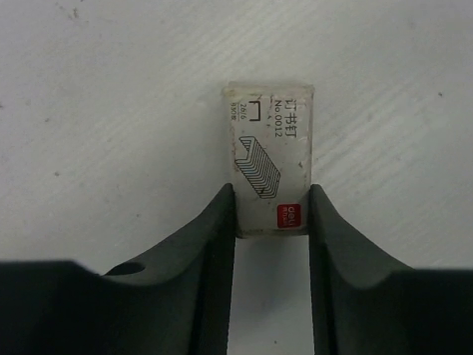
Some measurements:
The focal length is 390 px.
1. Please tell me how long the staple box is. Tell me briefly.
Tip to tip, the staple box measures about 5.3 cm.
2. What's the grasp width for the staple box? Tell me briefly.
The breadth of the staple box is about 2.8 cm.
3. what depth is the staple box at
Answer in a sentence.
Measured from the camera, the staple box is 13.5 cm away.
4. How much distance separates the camera from the counter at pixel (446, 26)? Answer in a sentence.
The range from the camera to the counter is 15.9 cm.
